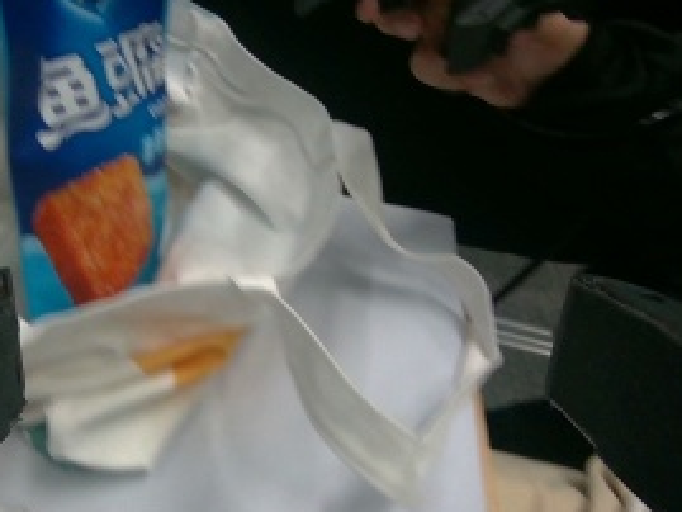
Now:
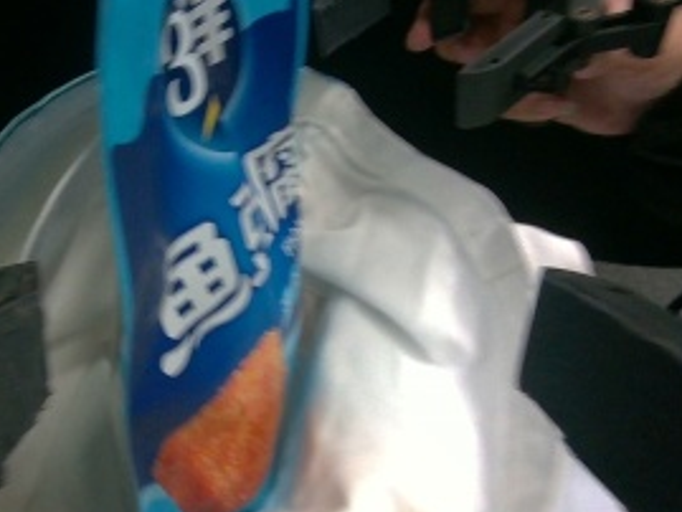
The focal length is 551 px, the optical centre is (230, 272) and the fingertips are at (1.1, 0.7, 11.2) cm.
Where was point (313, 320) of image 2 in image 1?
[189, 197]
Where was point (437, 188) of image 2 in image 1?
[287, 102]
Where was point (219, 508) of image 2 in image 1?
[89, 288]
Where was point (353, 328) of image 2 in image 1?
[216, 199]
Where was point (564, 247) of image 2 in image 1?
[358, 137]
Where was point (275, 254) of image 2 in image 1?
[139, 109]
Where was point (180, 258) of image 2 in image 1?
[55, 74]
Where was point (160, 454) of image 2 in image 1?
[37, 211]
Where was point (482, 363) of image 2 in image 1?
[307, 230]
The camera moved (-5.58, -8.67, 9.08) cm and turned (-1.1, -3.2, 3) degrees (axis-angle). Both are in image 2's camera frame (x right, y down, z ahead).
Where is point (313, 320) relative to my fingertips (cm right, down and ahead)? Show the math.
Same point in image 1: (189, 197)
Lens distortion: small
Without the rotation = (189, 197) rotated by (1.1, 3.2, -3) degrees = (216, 188)
Disparity in y = 188 - 320 = -132 px
Pixels from centre = 188 - 272 = -84 px
Depth = (focal length * move down - pixels from centre * move ahead) / disparity = (551 * (-8.67) - (-84) * 9.08) / (-132) = (-4777.17 - (-762.72)) / (-132) = -4014.45 / (-132) = 30.4 cm
Right of the camera = (x - centre x) * depth / focal length = (313 - 230) * 30.4 / 551 = 4.6 cm
Down from the camera = (y - centre y) * depth / focal length = (320 - 272) * 30.4 / 551 = 2.6 cm
Offset = (right, down, depth) - fingertips = (4.6, 2.6, 30.4) - (1.1, 0.7, 11.2) = (3.5, 1.9, 19.2) cm
Is that point where the fingertips would close? no
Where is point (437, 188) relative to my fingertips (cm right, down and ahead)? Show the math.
Same point in image 1: (287, 102)
Lens distortion: small
Without the rotation = (287, 102) rotated by (1.1, 3.2, -3) degrees = (309, 86)
Disparity in x = 309 - 437 = -128 px
Pixels from centre = 309 - 230 = 79 px
Depth = (focal length * move right - pixels from centre * move ahead) / disparity = (551 * (-5.58) - 79 * 9.08) / (-128) = (-3074.58 - 717.32) / (-128) = -3791.9 / (-128) = 29.6 cm
Right of the camera = (x - centre x) * depth / focal length = (437 - 230) * 29.6 / 551 = 11.1 cm
Down from the camera = (y - centre y) * depth / focal length = (188 - 272) * 29.6 / 551 = -4.5 cm
Offset = (right, down, depth) - fingertips = (11.1, -4.5, 29.6) - (1.1, 0.7, 11.2) = (10.0, -5.2, 18.4) cm
Is that point where the fingertips would close? no
